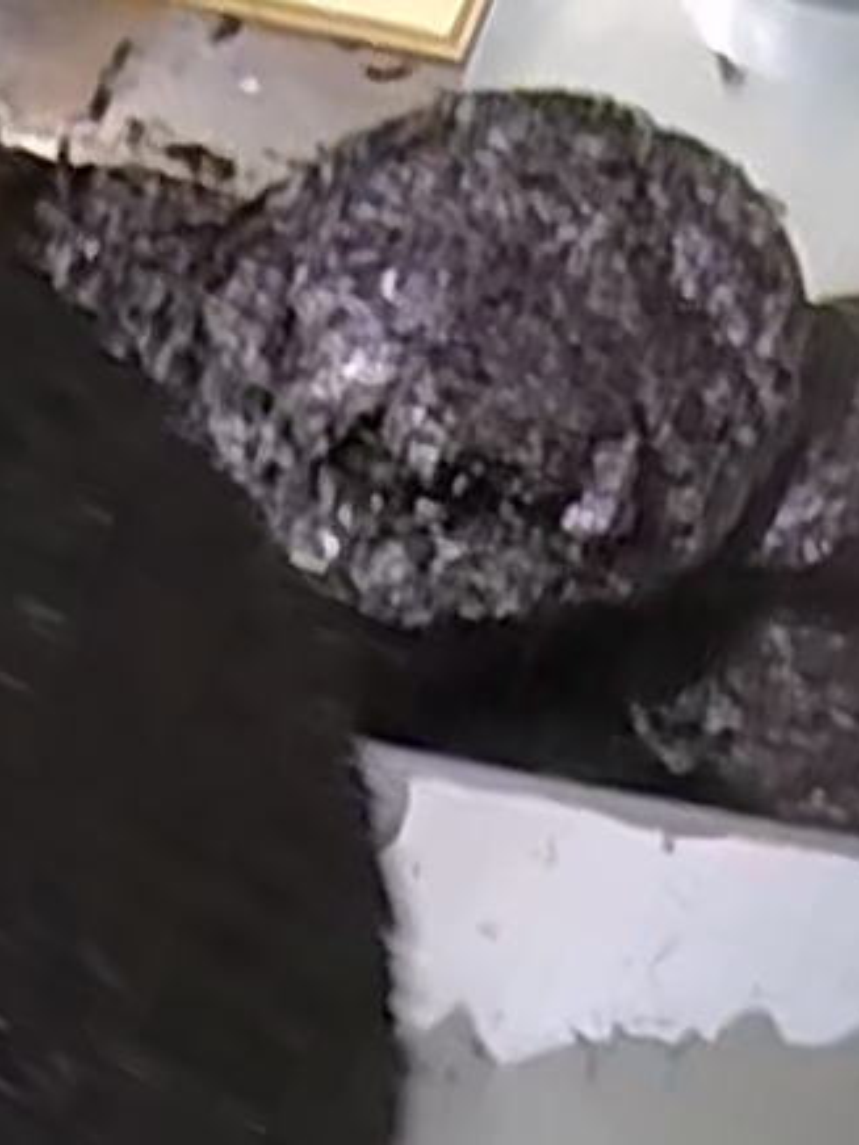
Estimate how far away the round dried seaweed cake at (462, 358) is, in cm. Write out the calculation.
Edge pixels: (199, 350), (805, 350)
Physical size ≈ 19.1 cm
Size in pixels = 805 - 199 = 606 px
Focal length ≈ 1960 px
Depth = focal length · physical size / size in pixels = 1960 · 19.1 / 606 = 61.8 cm
